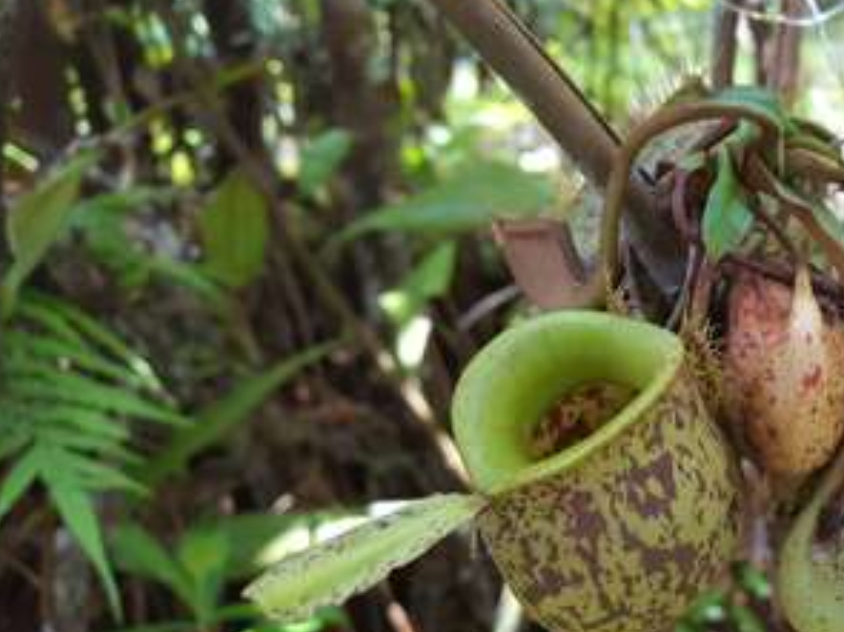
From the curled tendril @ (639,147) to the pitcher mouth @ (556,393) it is 5 centimeters.
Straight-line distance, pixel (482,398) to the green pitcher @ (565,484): 2 centimeters.
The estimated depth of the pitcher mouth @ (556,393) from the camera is 45 centimeters.
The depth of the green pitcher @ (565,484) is 43 centimeters.
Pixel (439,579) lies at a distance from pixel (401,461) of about 5 centimeters.
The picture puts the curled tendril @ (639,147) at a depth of 44 centimeters.
